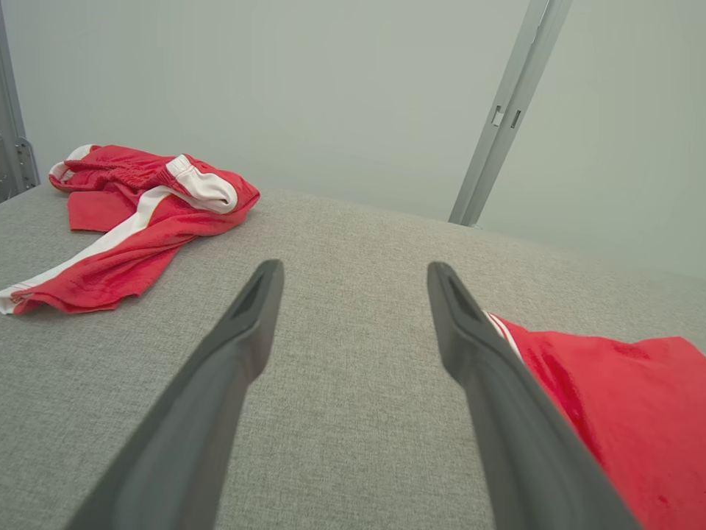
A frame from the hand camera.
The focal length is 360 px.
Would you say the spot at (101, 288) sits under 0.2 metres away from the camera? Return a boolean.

false

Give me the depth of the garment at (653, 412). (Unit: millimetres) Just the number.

233

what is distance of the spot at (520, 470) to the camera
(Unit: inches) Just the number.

2.3

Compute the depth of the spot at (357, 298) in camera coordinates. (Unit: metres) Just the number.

0.303

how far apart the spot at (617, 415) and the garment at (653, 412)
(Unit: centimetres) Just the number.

3.1

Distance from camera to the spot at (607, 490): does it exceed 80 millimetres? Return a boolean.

false

